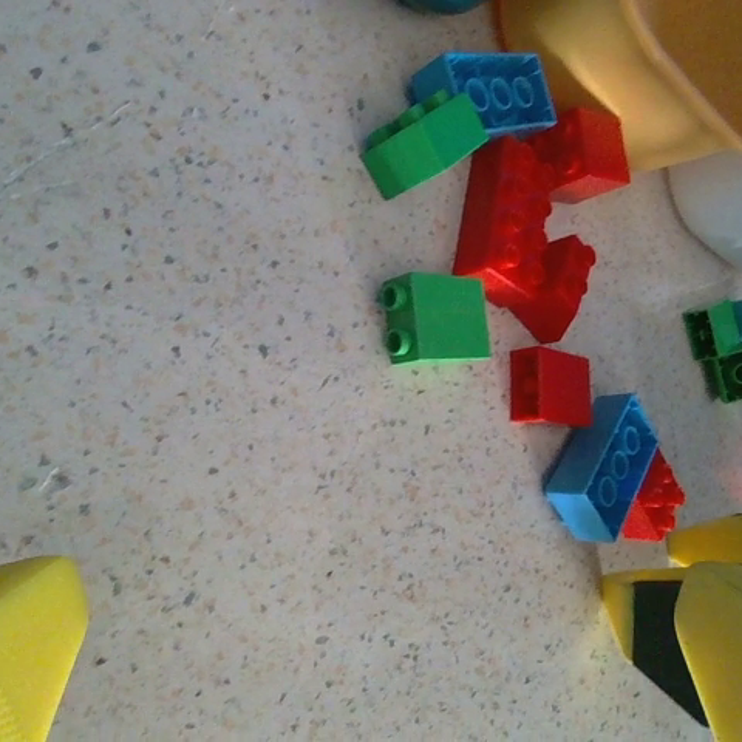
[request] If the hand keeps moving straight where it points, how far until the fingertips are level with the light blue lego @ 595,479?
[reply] 142 millimetres
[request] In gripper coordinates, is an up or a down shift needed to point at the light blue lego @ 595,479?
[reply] down
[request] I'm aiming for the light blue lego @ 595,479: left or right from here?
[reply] right
